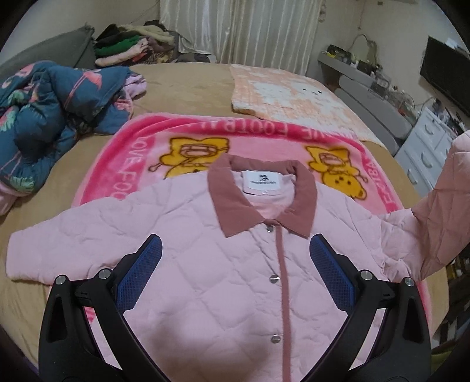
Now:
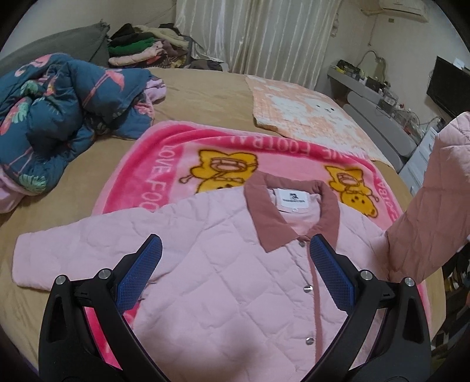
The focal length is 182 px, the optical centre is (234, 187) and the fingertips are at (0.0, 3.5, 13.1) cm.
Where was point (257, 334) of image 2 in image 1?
[213, 326]
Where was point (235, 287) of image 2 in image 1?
[190, 273]
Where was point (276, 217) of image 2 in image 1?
[239, 199]
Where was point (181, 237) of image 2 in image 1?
[140, 223]
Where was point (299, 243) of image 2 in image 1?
[266, 227]
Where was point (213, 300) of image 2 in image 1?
[166, 287]
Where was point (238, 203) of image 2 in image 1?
[200, 187]
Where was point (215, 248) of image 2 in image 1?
[172, 233]
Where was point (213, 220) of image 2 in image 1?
[172, 204]
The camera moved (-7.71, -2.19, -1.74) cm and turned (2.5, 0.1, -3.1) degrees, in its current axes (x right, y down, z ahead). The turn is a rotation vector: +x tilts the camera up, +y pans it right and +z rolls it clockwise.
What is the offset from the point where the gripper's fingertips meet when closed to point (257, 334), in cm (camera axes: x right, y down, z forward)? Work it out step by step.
In image 1: (213, 326)
Lens distortion: too large to triangulate
Estimated depth ≈ 21.1 cm
Right of the camera ≈ 3.6 cm
Down from the camera ≈ 22.7 cm
Offset = (right, down, depth) - fingertips = (3.6, 22.7, 21.1) - (0.0, 3.5, 13.1) = (3.6, 19.2, 8.0) cm
Would closing now pinch that exact spot? no
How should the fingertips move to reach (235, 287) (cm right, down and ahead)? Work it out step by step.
In image 1: (190, 273)
Lens distortion: too large to triangulate
Estimated depth ≈ 26.1 cm
Right of the camera ≈ 0.1 cm
Down from the camera ≈ 16.0 cm
Offset = (right, down, depth) - fingertips = (0.1, 16.0, 26.1) - (0.0, 3.5, 13.1) = (0.1, 12.5, 13.0) cm
Would closing now pinch that exact spot? no
